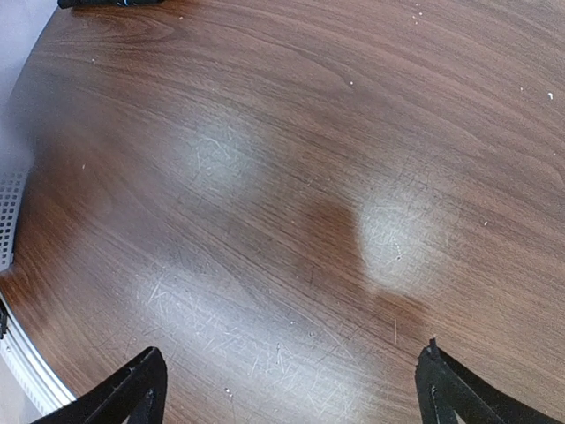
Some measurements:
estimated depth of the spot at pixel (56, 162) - 30.3 cm
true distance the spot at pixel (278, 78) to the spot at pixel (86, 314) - 31.8 cm
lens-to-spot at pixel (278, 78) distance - 23.4 cm
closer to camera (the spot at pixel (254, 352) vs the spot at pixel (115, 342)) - the spot at pixel (254, 352)
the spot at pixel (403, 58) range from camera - 20.9 cm
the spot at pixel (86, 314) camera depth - 27.1 cm
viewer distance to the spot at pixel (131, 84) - 27.8 cm
